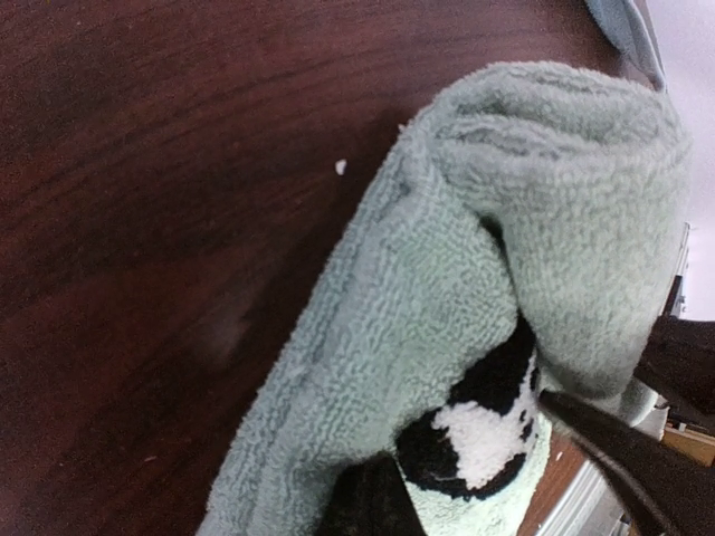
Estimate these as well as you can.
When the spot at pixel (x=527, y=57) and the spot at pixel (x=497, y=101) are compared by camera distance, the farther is the spot at pixel (x=527, y=57).
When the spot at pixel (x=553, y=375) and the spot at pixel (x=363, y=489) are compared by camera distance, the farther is the spot at pixel (x=553, y=375).
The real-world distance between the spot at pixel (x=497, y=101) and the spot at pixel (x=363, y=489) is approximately 9 cm.
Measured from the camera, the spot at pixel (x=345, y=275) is 8 cm away.
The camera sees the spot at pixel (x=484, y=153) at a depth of 7 cm.
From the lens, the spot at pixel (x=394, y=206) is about 8 cm away.
